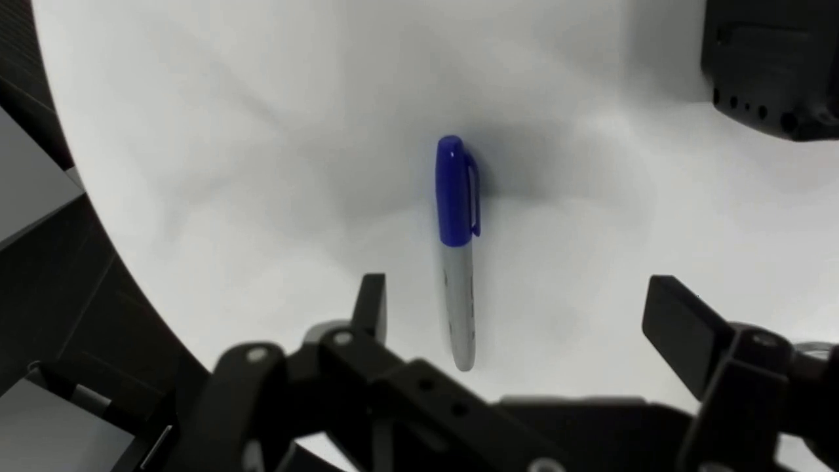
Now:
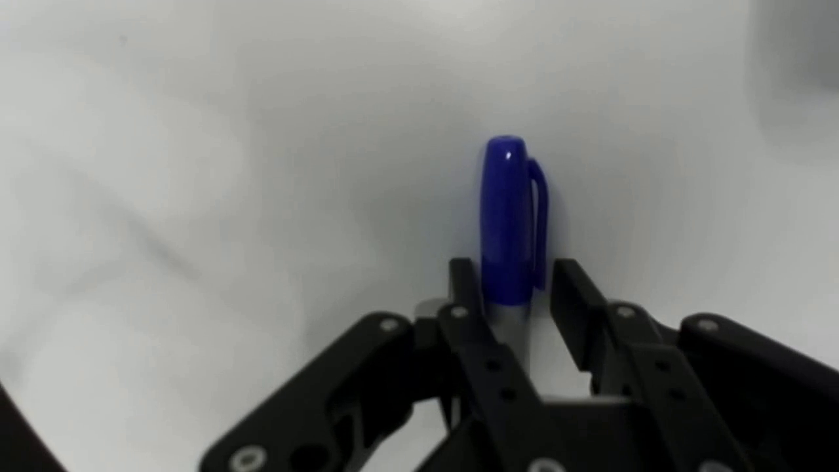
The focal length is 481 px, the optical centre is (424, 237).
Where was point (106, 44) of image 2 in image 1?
[193, 74]
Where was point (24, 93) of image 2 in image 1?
[144, 105]
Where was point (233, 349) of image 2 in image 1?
[281, 269]
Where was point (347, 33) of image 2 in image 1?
[347, 65]
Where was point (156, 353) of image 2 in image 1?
[233, 270]
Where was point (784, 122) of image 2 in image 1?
[652, 122]
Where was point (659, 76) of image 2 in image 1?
[561, 91]
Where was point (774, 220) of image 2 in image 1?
[648, 189]
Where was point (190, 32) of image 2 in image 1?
[245, 66]
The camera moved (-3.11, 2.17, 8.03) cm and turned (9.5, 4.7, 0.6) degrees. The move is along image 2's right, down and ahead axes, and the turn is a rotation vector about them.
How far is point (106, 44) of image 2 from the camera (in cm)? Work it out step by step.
In image 1: (193, 74)
Lens distortion: small
Without the rotation = (193, 74) rotated by (-9.5, -4.7, -0.6) degrees = (152, 157)
Parallax in y = 157 - 44 = 113 px
Pixels from centre = 157 - 237 = -80 px
Depth = (focal length × move down - pixels from centre × move ahead) / parallax = (481 × 2.17 - (-80) × 8.03) / 113 = (1043.77 - (-642.4)) / 113 = 1686.17 / 113 = 14.9 cm
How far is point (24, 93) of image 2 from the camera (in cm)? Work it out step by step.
In image 1: (144, 105)
Lens distortion: small
Without the rotation = (144, 105) rotated by (-9.5, -4.7, -0.6) degrees = (97, 186)
Parallax in y = 186 - 93 = 93 px
Pixels from centre = 186 - 237 = -51 px
Depth = (focal length × move down - pixels from centre × move ahead) / parallax = (481 × 2.17 - (-51) × 8.03) / 93 = (1043.77 - (-409.53)) / 93 = 1453.3 / 93 = 15.6 cm
